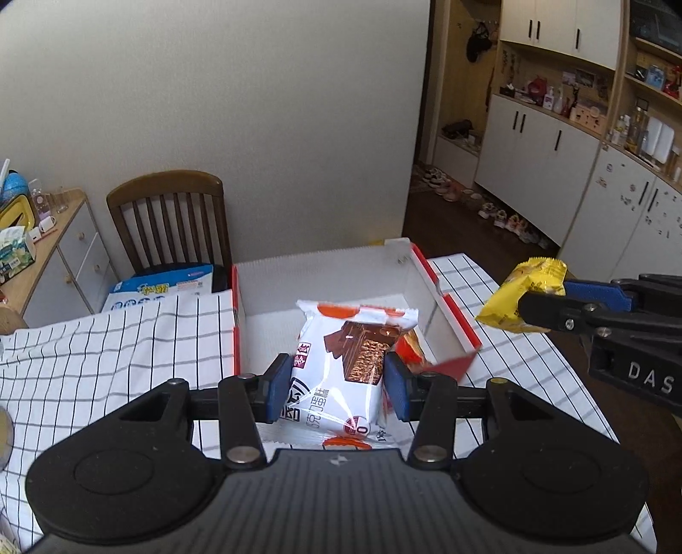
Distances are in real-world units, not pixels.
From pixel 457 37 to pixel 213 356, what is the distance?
10.203ft

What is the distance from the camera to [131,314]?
0.483 meters

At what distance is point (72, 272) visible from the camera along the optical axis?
703mm

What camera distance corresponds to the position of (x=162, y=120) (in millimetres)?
814

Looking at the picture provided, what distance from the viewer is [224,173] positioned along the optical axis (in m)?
1.019

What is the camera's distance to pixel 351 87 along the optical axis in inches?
37.90

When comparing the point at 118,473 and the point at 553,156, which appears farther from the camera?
the point at 553,156

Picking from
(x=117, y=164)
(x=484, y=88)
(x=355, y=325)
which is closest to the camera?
(x=355, y=325)

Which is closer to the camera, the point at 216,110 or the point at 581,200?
the point at 216,110

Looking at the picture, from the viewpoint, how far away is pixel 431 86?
8.150ft

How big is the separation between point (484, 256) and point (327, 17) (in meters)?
1.722

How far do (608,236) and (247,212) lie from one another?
6.401 ft

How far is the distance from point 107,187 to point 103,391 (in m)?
0.832

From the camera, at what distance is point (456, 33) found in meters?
2.045

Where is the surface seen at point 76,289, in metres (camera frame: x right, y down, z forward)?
(-0.782, 0.014, 0.722)

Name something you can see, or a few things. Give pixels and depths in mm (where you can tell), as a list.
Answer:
- blue-and-white package (162, 292)
- red box (452, 307): 395 mm
- white chocolate-wafer packet (341, 362): 143 mm
- checked counter (107, 341): 437 mm
- orange-red wrapper (411, 347): 395 mm

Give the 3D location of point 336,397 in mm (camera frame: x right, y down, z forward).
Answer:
(0, 50, 134)

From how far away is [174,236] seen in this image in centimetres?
106.4
